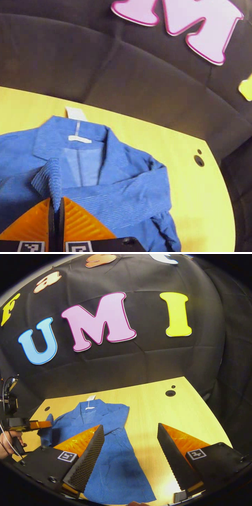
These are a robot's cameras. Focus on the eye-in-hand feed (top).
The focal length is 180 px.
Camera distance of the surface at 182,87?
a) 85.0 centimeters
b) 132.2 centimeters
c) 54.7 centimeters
c) 54.7 centimeters

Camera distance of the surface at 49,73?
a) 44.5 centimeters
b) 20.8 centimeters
a) 44.5 centimeters

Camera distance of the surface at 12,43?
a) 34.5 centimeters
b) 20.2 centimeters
a) 34.5 centimeters

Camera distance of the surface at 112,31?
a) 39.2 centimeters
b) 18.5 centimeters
a) 39.2 centimeters

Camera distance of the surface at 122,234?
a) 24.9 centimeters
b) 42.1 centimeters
a) 24.9 centimeters

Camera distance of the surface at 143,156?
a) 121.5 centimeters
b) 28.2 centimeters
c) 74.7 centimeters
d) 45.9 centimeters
d) 45.9 centimeters

